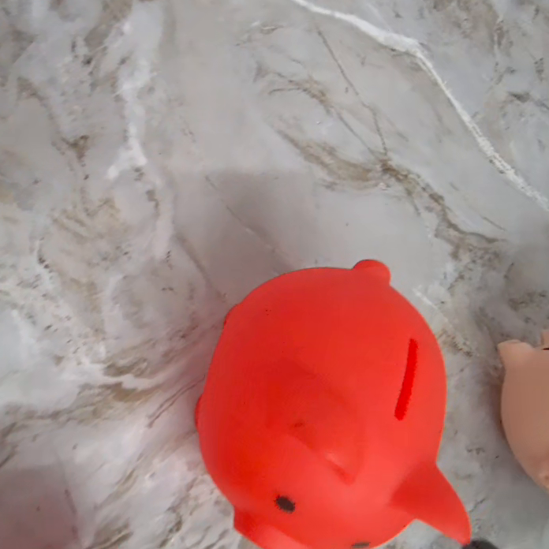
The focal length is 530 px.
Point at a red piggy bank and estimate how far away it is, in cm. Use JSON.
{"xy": [323, 402], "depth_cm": 19.2}
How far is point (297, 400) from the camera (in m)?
0.195
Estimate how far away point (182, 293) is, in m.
0.285
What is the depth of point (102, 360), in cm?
26.2
